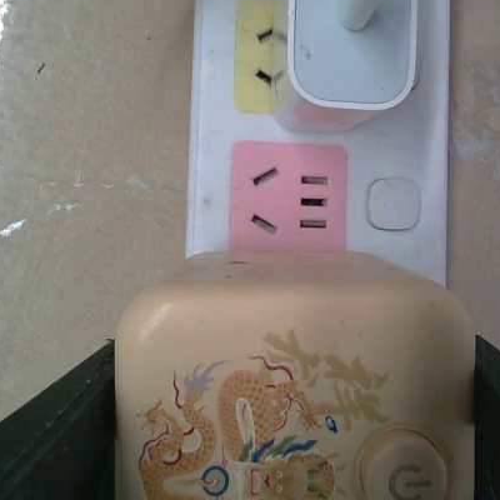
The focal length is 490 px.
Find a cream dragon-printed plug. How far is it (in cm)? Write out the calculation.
Location: (281, 375)
Opposite edges: (116, 376), (473, 376)
Apparent size = 473 - 116 = 357 px
Actual size ≈ 5.6 cm
Depth = focal length × actual size / apparent size = 490 × 5.6 / 357 = 7.7 cm
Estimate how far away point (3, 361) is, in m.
0.163
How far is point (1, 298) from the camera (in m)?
0.164
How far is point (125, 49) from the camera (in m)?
0.177
